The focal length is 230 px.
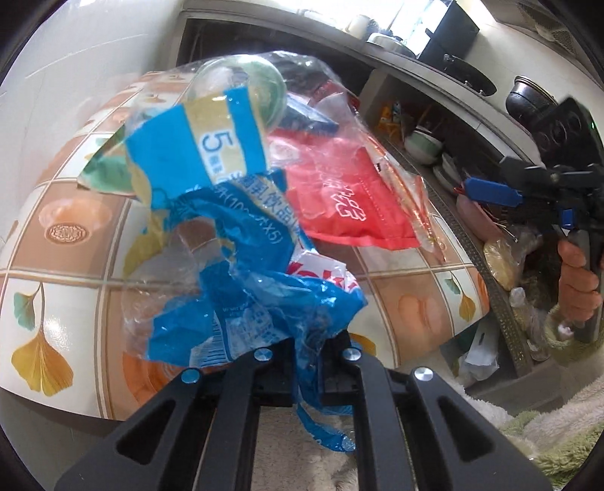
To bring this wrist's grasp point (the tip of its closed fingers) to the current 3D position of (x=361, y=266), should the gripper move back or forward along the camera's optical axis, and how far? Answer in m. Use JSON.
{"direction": "forward", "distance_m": 0.075}

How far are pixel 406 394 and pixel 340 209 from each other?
12.4 centimetres

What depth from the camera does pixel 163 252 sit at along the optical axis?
0.136 metres

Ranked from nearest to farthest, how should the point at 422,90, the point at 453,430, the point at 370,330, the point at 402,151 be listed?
the point at 453,430 → the point at 370,330 → the point at 422,90 → the point at 402,151

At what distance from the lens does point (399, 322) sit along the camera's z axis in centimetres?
18.7

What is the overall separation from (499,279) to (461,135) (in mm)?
943

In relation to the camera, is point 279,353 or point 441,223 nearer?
point 279,353

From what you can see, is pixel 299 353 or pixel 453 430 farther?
pixel 299 353

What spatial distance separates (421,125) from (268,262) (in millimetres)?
1416

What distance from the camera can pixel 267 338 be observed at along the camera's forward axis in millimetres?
94

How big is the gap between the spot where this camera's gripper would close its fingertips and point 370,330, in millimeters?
71

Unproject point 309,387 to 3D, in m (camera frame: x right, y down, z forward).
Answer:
(0.003, 0.052, 0.082)

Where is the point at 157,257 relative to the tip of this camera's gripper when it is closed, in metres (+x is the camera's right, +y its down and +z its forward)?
(-0.095, -0.034, 0.002)

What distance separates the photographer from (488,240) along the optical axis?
646mm

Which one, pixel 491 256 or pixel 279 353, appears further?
pixel 491 256

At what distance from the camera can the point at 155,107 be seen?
0.800 feet

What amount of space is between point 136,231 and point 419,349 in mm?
250

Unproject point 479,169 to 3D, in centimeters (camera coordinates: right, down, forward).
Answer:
(86.5, -42.4, 83.8)

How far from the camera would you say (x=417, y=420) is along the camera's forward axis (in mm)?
51

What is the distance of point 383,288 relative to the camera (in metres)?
0.200

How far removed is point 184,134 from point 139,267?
0.333 ft

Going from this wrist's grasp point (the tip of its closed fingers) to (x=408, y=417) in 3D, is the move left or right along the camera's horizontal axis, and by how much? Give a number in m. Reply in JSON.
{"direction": "right", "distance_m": 0.035}

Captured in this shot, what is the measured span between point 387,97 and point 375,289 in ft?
3.905

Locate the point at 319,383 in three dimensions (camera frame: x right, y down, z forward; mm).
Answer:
(6, 42, 70)

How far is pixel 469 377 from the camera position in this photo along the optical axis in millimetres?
621

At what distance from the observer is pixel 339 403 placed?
0.221ft

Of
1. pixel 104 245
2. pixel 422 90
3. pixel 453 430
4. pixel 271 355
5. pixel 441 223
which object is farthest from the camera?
pixel 422 90
